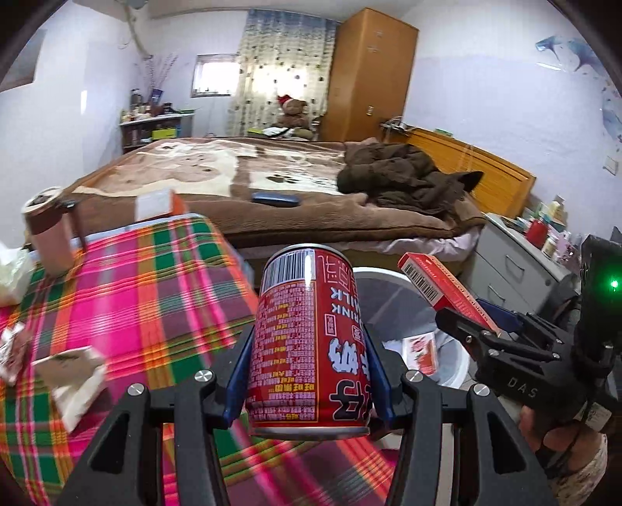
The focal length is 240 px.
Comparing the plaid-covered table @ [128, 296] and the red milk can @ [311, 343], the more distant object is the plaid-covered table.
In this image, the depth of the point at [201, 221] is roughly 16.0 inches.
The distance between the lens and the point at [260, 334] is 3.6 inches.
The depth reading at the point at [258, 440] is 6.3 inches.
